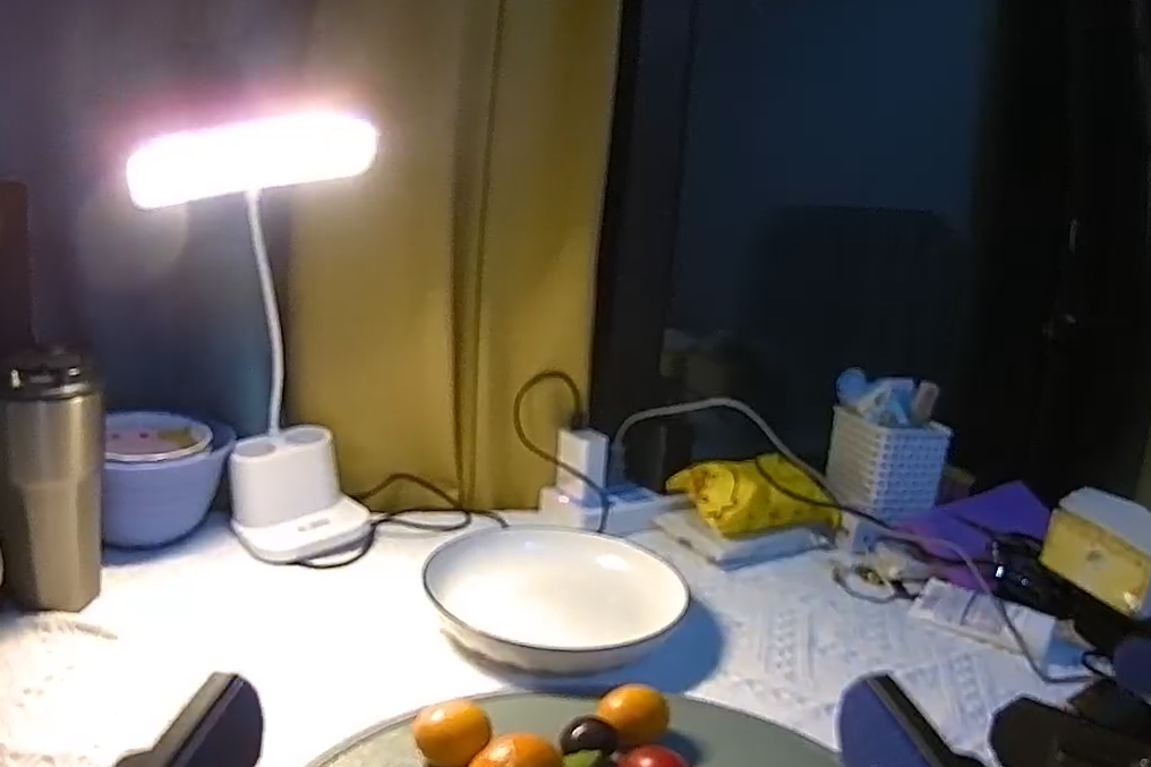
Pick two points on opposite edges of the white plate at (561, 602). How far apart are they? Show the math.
True size ~ 17.2 cm
Edges: (429, 596), (688, 605)
Size in pixels = sqrt((688 - 429)**2 + (605 - 596)**2) = 259 px
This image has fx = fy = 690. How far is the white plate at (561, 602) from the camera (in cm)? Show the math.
Distance from the camera = focal length * true size / size in pixels = 690 * 17.2 / 259 = 45.8 cm
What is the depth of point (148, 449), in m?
0.519
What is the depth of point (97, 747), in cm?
27.7
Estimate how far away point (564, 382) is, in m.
0.618
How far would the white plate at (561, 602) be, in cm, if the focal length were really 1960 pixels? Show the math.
Distance from the camera = focal length * true size / size in pixels = 1960 * 17.2 / 259 = 130.2 cm
